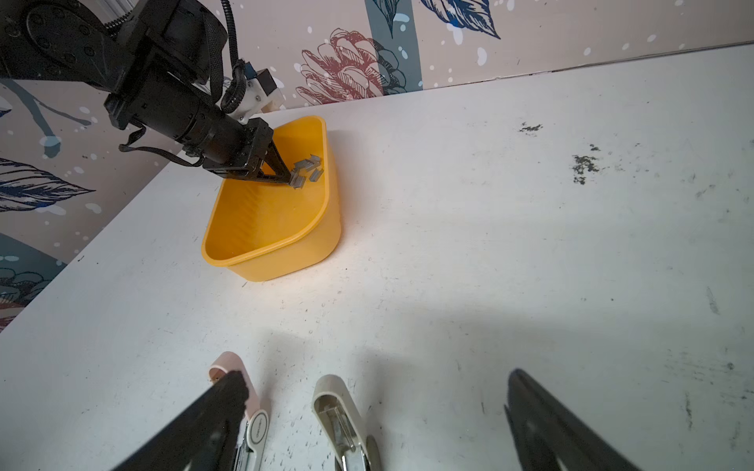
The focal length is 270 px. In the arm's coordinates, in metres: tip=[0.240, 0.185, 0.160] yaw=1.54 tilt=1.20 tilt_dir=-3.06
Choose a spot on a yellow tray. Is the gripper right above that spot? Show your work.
Yellow tray: pixel (273, 228)
Going straight down, the gripper lands at: (430, 432)
Gap right in the picture ≈ -0.193 m
Gap up in the picture ≈ 0.236 m
Picture right, in the arm's axes = (cos(yaw), sin(yaw)) = (cos(1.54), sin(1.54)) = (0.031, 1.000)
Picture up, in the arm's axes = (-sin(yaw), cos(yaw)) = (-1.000, 0.031)
Move = gap right × picture right + gap up × picture up = -0.193 × (0.031, 1.000) + 0.236 × (-1.000, 0.031) = (-0.242, -0.186) m
New position = tip + move = (0.240, 0.185) + (-0.242, -0.186) = (-0.002, -0.001) m
Distance to move = √((-0.242)² + (-0.186)²) = 0.305 m
Lined up (within 0.02 m)? 0.305 ≥ 0.02, so no
